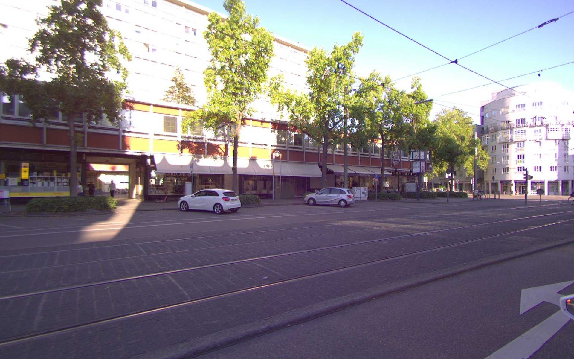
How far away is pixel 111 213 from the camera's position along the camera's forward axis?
1603 cm

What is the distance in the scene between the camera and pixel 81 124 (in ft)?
69.6

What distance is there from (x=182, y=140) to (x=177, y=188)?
9.72 metres

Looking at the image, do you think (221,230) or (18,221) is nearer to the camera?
(221,230)

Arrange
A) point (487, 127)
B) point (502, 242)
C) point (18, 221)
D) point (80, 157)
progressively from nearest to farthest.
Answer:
point (502, 242)
point (18, 221)
point (80, 157)
point (487, 127)

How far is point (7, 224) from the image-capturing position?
1184 cm

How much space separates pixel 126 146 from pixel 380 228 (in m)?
20.9

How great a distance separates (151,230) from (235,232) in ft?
10.6

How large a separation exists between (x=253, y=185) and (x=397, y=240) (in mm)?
30662

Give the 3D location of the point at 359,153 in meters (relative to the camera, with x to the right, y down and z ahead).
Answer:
(10.32, -4.05, 43.26)

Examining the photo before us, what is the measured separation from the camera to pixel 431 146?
44.0 meters

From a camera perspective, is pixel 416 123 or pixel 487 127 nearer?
pixel 416 123

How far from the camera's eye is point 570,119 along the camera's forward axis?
68.7 metres

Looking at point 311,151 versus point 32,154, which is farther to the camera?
point 311,151

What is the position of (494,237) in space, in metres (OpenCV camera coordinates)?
(5.67, 1.47, 8.15)

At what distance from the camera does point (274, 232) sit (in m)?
8.67

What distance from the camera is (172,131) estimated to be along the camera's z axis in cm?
2498

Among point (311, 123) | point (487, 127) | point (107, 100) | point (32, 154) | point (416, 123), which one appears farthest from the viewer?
point (487, 127)

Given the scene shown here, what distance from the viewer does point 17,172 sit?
24.5 metres

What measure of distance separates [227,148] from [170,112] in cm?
576

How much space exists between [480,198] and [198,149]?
34.0 metres

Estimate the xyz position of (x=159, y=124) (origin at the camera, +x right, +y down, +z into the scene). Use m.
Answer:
(-10.75, -4.59, 24.43)

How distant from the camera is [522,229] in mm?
9503
